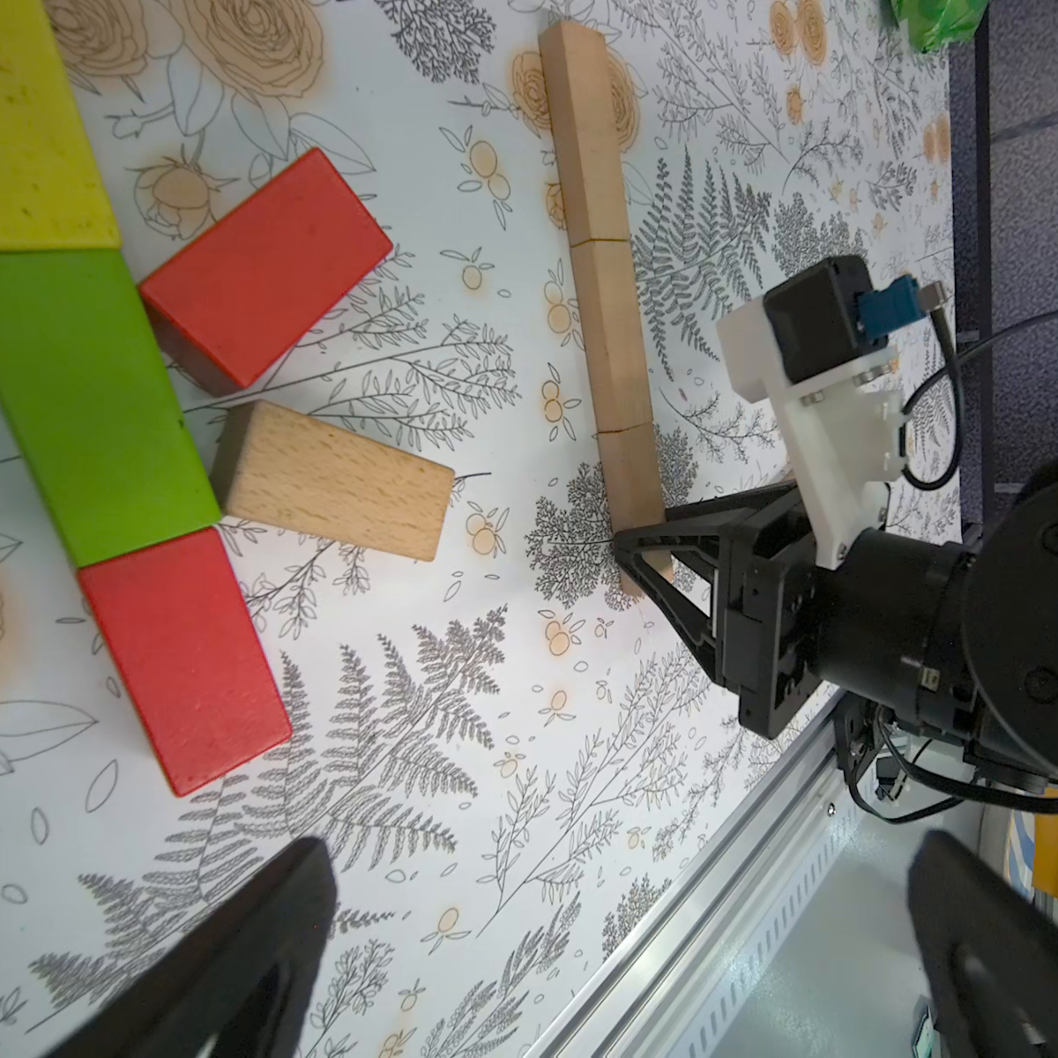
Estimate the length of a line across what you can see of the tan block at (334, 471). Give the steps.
True span ≈ 2.9 cm
Opposite edges: (316, 537), (346, 429)
Span in pixels = √((346 − 316)² + (537 − 429)²) = 112 px
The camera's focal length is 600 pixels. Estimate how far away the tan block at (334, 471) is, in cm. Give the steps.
Depth = focal length × true span / span in pixels = 600 × 2.9 / 112 = 15.5 cm
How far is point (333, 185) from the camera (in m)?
0.161
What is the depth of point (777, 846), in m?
0.416
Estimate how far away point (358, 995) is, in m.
0.209
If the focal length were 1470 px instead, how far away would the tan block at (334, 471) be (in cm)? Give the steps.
Depth = focal length × true span / span in pixels = 1470 × 2.9 / 112 = 38.1 cm
